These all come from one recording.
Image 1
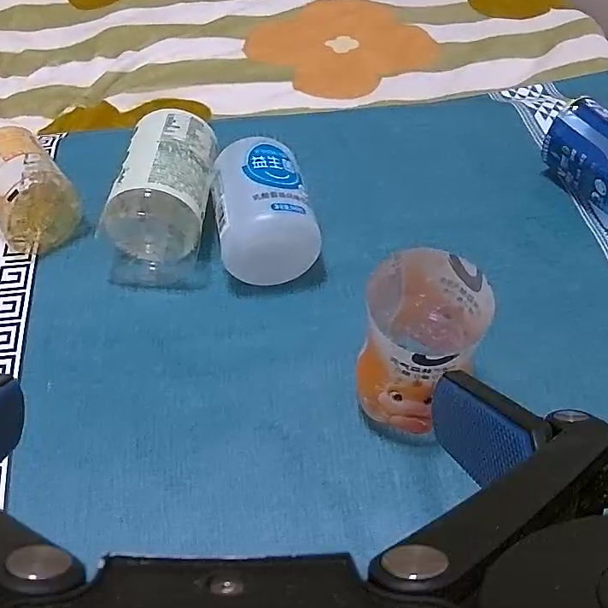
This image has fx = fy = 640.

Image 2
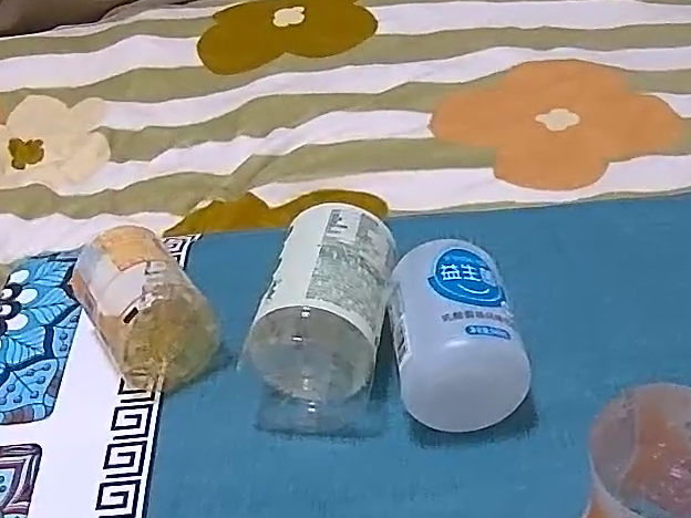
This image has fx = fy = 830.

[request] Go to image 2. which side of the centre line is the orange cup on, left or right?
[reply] right
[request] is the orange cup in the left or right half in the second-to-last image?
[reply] right
